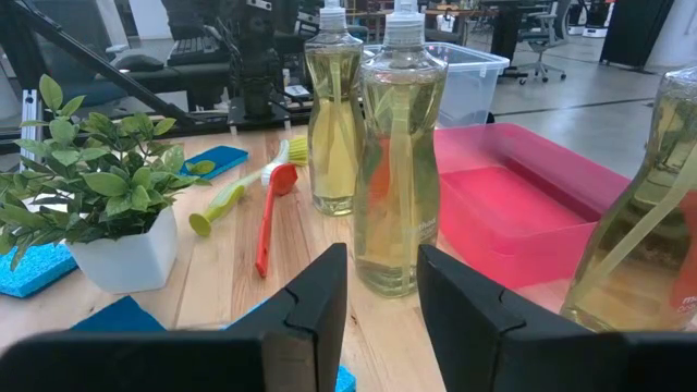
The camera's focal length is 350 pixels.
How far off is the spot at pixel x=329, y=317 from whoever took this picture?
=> Approximately 70mm.
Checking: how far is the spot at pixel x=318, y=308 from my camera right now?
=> It's 65mm away.
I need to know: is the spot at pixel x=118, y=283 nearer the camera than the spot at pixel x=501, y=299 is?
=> No
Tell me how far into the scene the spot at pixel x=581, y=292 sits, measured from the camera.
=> About 273mm from the camera.
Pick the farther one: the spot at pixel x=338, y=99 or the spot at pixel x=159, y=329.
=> That's the spot at pixel x=338, y=99.
